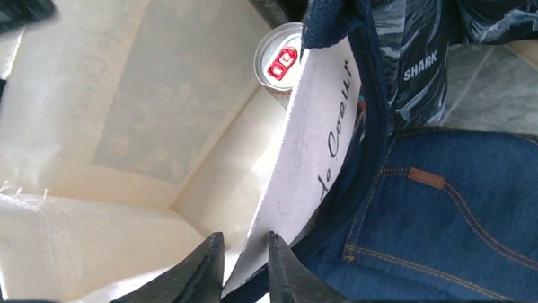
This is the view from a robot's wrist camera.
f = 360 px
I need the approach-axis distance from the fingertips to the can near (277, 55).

16.3 cm more.

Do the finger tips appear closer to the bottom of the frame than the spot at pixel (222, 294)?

No.

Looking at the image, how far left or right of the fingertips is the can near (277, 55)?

2.0 cm to the right, roughly.

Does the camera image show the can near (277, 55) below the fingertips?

No.

